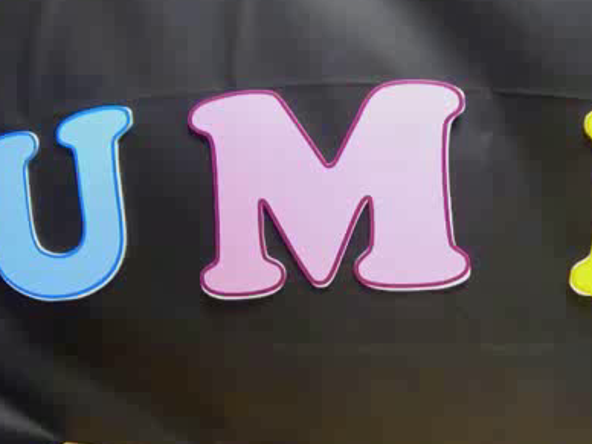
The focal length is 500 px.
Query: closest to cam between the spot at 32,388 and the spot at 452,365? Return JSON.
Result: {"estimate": "spot at 452,365"}
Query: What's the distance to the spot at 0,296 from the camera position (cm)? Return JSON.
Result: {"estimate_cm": 76.0}
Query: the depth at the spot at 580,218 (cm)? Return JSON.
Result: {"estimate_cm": 57.3}
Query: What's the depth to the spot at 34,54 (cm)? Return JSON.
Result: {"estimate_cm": 68.7}
